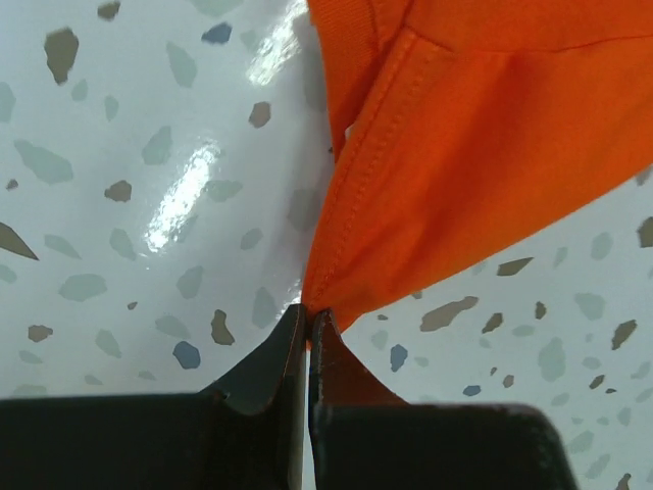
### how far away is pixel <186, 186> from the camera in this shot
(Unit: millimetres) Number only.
164

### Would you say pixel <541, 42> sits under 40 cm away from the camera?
yes

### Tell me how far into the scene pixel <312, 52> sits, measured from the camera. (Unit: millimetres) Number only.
152

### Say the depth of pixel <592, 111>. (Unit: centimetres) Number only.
16.1

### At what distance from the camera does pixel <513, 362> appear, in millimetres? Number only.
212

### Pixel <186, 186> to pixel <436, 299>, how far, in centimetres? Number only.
12.6

